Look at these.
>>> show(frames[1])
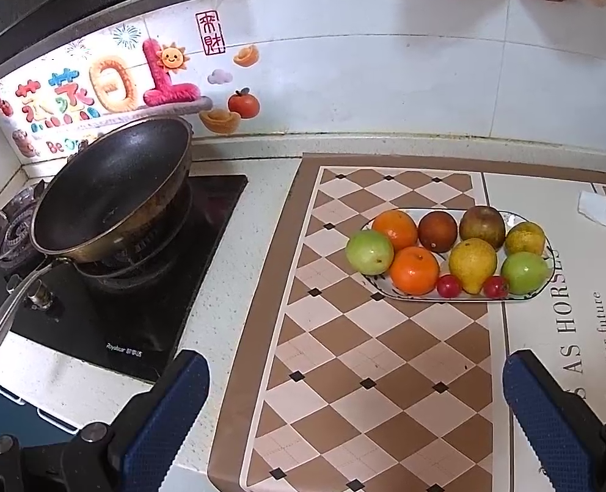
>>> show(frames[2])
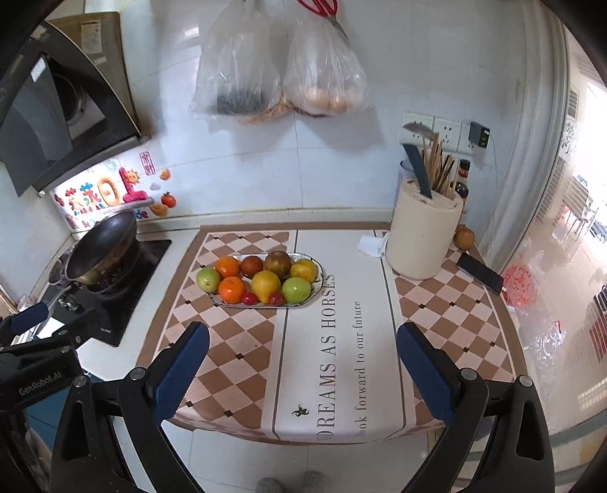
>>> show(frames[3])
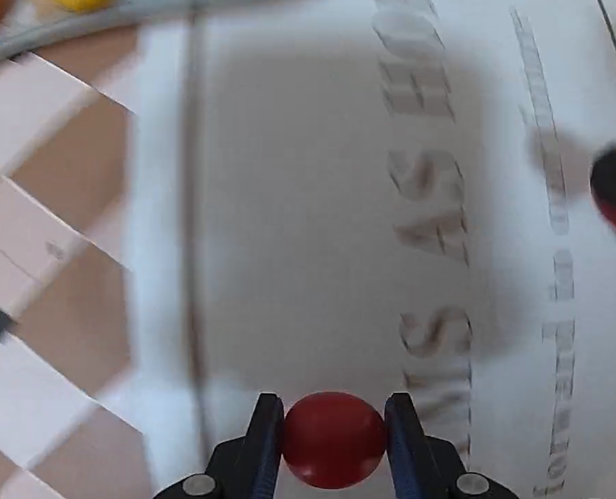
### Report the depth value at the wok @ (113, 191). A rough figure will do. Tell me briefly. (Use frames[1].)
Its depth is about 615 millimeters.

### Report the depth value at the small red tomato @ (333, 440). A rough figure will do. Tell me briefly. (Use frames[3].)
I'd estimate 102 millimeters.

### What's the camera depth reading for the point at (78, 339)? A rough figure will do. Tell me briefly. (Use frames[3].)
The depth is 137 millimeters.

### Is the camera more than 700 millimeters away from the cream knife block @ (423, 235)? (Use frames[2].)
no

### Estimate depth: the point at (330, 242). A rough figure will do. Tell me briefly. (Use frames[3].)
Roughly 150 millimeters.

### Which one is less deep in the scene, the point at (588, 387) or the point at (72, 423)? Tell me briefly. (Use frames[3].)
It looks like the point at (72, 423) is nearer.

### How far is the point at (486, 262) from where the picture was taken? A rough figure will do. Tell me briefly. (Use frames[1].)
407 millimeters, roughly.

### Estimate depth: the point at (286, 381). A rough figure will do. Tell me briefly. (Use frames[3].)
It's roughly 143 millimeters from the lens.

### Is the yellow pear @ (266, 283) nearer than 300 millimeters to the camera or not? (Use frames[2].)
no

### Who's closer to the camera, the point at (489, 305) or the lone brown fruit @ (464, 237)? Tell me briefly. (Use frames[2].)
Going with the point at (489, 305).

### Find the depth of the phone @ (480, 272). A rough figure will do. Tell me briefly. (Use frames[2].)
Somewhere near 499 millimeters.

